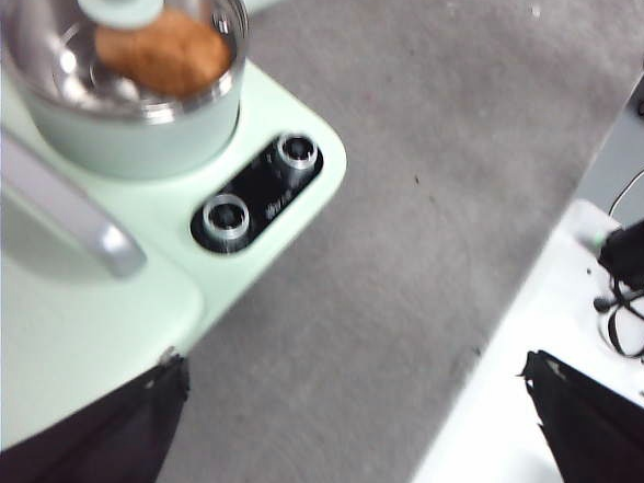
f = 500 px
sideways alignment to the knob at pixel column 296, row 156 (mm; count left as positive) = +52
planar gripper move to the orange-brown potato (mm; count left and up as positive) = [+123, +75]
gap fingertips the pot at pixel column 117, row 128 (mm) = 258
remaining stroke from the fingertips to the knob at pixel column 296, row 156 (mm) = 300
